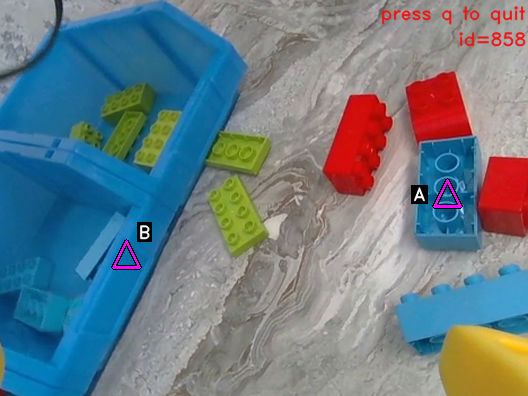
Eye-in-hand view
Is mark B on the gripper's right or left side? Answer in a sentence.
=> Relative to the end effector, mark B falls on the left.
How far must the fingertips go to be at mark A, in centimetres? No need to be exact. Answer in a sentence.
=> From the end effector fingertips to mark A it is 22 cm.
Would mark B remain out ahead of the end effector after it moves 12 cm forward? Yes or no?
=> Yes.
